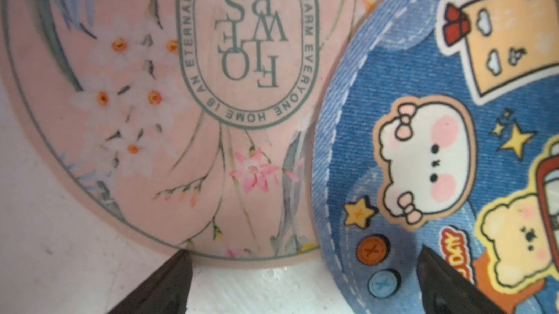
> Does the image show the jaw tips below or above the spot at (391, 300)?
Above.
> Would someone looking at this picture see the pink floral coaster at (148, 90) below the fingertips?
No.
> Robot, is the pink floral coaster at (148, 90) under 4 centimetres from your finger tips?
No.
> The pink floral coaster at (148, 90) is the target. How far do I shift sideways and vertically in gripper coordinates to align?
5.9 centimetres to the left, 6.2 centimetres up.
